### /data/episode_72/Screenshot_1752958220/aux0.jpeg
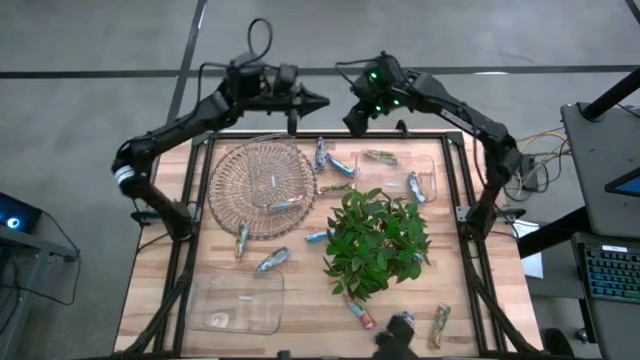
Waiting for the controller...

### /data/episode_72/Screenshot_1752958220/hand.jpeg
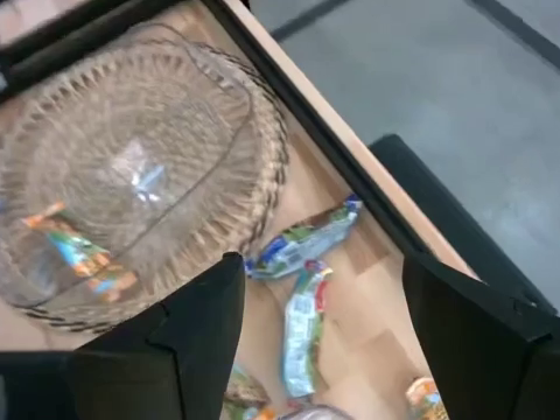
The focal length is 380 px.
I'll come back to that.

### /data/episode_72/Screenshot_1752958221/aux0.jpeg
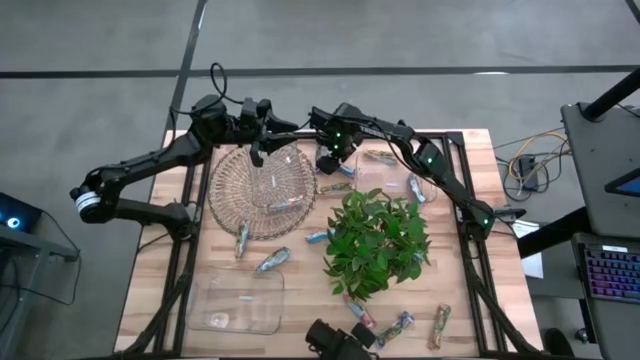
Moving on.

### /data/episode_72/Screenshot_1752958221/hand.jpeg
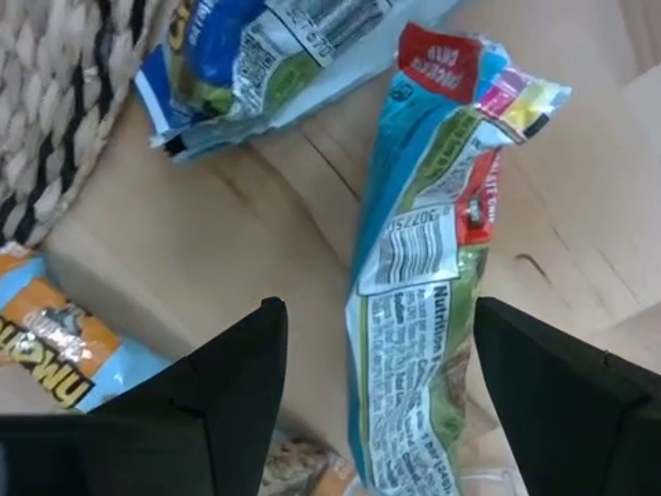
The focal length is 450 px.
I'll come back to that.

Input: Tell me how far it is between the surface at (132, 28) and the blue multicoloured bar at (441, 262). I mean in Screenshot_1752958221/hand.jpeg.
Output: approx. 88 millimetres
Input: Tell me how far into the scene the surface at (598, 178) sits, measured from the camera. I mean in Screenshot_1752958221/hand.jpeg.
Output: approx. 104 millimetres
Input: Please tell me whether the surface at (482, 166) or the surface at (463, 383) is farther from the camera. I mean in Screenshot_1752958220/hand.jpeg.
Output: the surface at (482, 166)
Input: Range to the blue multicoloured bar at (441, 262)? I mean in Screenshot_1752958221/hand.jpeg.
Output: approx. 96 millimetres
